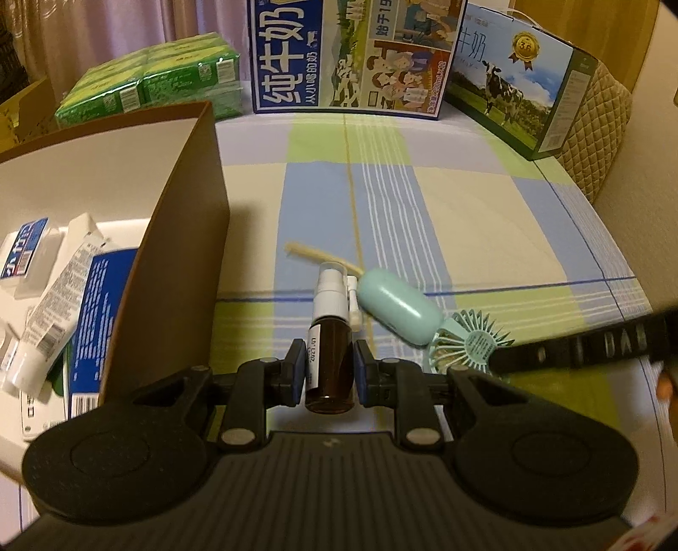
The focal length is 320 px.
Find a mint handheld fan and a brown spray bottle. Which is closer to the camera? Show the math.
Mint handheld fan: at (398, 312), depth ≈ 21.9 cm
Brown spray bottle: at (329, 360), depth ≈ 14.3 cm
Comparison: 14.3 < 21.9
Answer: brown spray bottle
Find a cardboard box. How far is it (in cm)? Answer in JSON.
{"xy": [170, 237], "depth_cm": 14.0}
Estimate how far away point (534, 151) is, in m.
0.385
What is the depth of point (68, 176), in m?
0.214
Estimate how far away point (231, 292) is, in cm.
24.1
